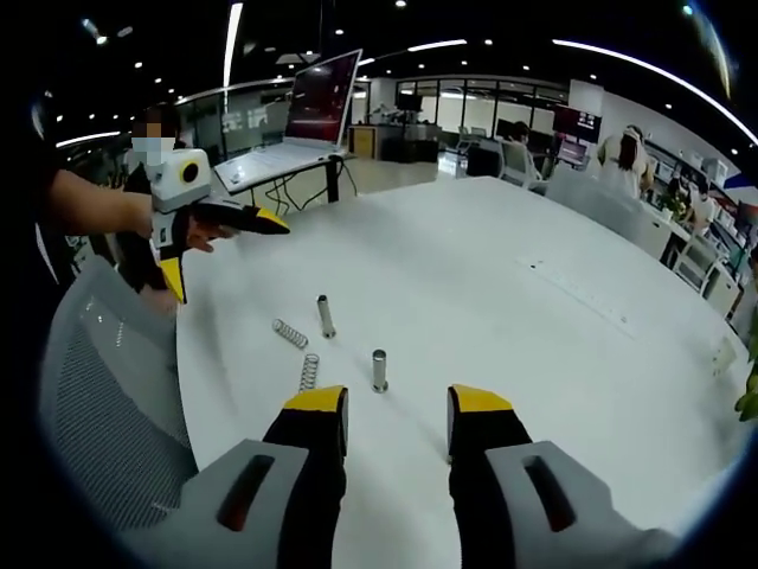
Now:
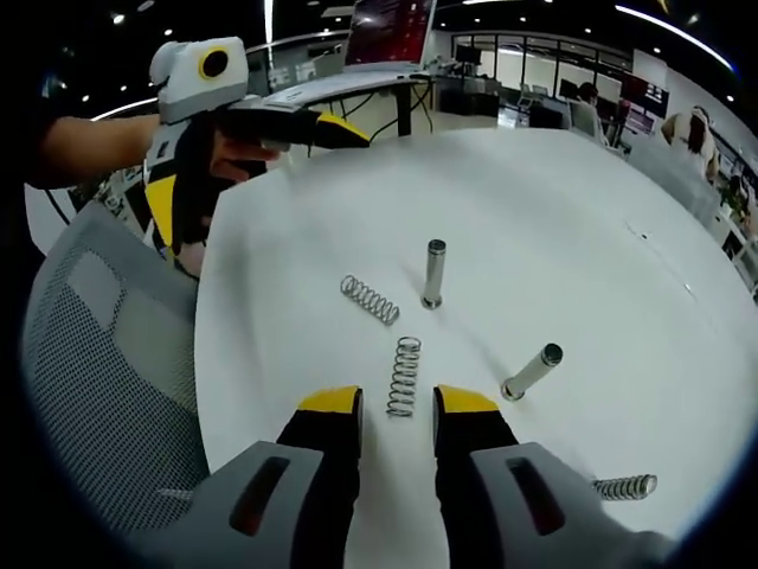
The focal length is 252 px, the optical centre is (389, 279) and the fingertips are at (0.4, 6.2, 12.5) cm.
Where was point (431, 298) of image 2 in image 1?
[328, 330]
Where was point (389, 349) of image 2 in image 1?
[300, 368]
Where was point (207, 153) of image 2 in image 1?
[185, 231]
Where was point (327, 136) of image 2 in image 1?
[264, 226]
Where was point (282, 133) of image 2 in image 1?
[234, 222]
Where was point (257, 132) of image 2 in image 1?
[218, 220]
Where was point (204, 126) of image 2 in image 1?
[184, 214]
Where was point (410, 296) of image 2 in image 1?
[316, 330]
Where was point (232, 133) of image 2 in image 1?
[201, 219]
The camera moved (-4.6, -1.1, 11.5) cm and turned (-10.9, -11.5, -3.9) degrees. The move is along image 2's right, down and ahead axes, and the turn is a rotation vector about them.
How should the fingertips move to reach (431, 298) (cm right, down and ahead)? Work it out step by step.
Match in image 1: (328, 330)
Lens distortion: too large to triangulate
Depth ≈ 18.3 cm
Right of the camera = (x - centre x) × depth / focal length = (431 - 389) × 18.3 / 252 = 3.1 cm
Down from the camera = (y - centre y) × depth / focal length = (298 - 279) × 18.3 / 252 = 1.4 cm
From the fingertips = (right, down, depth) - fingertips = (3.1, 1.4, 18.3) - (0.4, 6.2, 12.5) = (2.7, -4.8, 5.8) cm
Between the fingers? no
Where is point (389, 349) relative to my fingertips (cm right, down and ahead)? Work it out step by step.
Match in image 1: (300, 368)
Lens distortion: too large to triangulate
Depth ≈ 16.7 cm
Right of the camera ≈ 0.0 cm
Down from the camera ≈ 4.8 cm
From the fingertips = (right, down, depth) - fingertips = (0.0, 4.8, 16.7) - (0.4, 6.2, 12.5) = (-0.4, -1.4, 4.2) cm
Between the fingers? no
